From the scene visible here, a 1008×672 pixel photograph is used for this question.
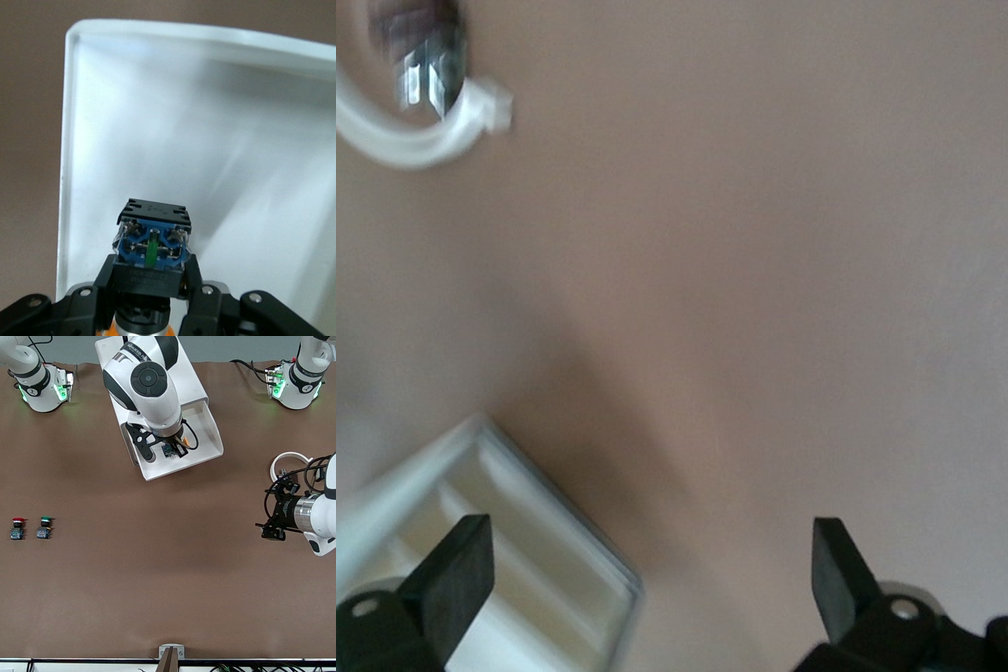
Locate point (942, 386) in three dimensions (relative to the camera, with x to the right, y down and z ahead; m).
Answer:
(0.202, 0.038, 0.397)

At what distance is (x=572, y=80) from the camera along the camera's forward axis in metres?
0.375

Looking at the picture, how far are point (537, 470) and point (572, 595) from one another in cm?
14.0

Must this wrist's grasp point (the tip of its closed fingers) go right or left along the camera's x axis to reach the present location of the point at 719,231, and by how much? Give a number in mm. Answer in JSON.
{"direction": "right", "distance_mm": 41}

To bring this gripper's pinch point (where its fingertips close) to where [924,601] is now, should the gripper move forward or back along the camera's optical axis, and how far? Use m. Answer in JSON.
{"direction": "back", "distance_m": 0.059}

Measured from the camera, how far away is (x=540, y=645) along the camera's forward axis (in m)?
0.528

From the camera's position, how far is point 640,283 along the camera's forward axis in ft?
1.436

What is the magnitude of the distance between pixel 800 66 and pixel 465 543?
316mm

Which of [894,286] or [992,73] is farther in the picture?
[894,286]

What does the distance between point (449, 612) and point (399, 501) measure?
0.439 metres

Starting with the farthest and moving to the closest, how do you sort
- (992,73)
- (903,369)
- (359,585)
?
(359,585) > (903,369) > (992,73)

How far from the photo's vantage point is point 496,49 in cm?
38.1

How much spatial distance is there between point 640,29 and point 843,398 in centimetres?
30.2

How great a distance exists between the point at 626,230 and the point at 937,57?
231mm

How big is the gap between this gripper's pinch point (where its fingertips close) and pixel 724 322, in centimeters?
28.1

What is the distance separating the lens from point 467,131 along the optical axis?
1.328 ft

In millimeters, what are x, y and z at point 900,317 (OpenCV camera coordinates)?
(163, -14, 382)

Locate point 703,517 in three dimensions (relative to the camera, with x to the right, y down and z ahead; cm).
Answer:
(3.2, 18.5, 55.0)

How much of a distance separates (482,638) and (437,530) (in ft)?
0.347

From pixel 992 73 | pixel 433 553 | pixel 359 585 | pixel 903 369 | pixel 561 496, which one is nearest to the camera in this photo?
pixel 433 553

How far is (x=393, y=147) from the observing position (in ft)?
1.388

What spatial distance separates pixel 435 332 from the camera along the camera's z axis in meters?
0.541

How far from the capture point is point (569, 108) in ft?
1.262

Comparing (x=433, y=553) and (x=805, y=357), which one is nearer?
(x=433, y=553)

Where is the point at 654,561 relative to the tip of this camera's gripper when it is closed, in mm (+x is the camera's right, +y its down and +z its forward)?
(-14, 191, 448)

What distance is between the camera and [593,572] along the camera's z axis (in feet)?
2.033

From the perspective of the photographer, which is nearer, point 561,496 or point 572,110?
point 572,110
